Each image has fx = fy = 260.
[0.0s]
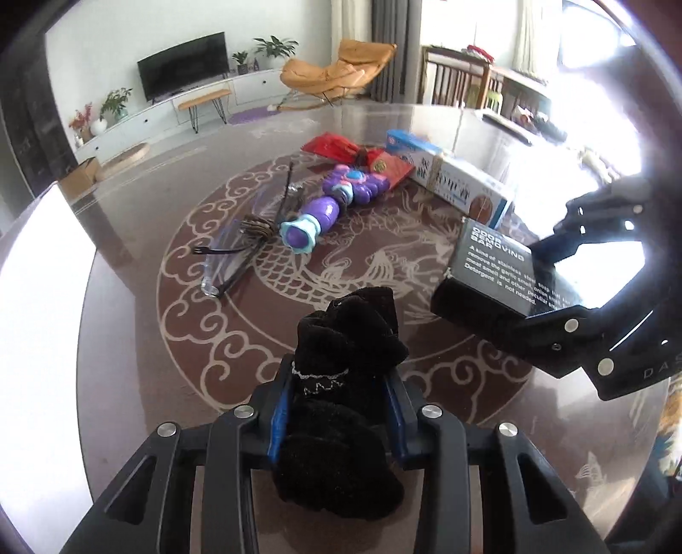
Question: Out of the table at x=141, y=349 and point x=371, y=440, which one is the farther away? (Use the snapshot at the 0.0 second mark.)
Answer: table at x=141, y=349

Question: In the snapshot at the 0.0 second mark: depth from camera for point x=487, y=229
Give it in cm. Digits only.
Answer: 13.6

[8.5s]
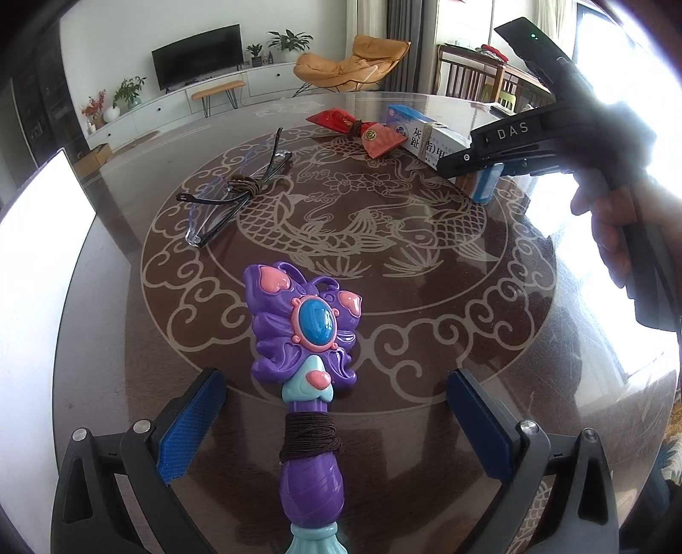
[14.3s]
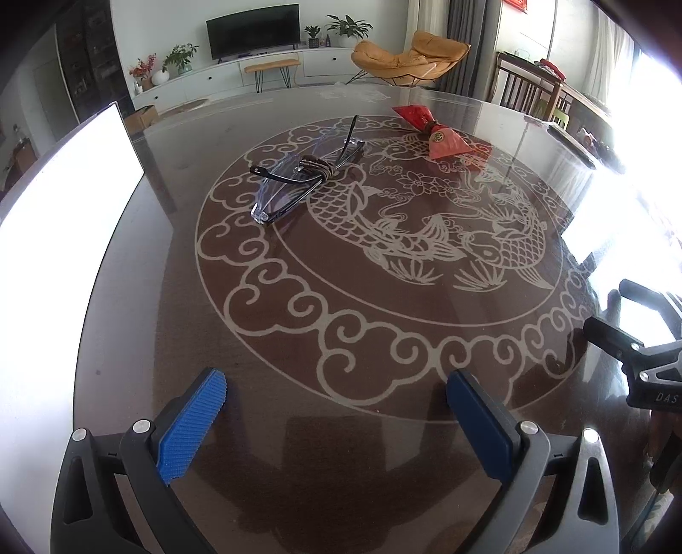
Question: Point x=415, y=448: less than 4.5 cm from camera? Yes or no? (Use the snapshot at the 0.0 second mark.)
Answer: no

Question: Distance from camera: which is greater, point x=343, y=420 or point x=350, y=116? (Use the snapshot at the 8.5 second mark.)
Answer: point x=350, y=116

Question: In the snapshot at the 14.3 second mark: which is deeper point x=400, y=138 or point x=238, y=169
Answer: point x=400, y=138

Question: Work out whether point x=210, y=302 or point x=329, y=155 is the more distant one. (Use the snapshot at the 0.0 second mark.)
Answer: point x=329, y=155

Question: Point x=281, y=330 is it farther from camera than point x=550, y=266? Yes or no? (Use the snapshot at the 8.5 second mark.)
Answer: no

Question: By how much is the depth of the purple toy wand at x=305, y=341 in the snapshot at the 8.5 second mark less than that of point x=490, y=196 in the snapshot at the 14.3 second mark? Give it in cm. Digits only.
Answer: 9.5

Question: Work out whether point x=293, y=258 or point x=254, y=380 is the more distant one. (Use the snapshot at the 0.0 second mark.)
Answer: point x=293, y=258

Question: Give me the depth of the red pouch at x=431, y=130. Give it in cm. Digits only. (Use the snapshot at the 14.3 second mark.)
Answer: 22.1

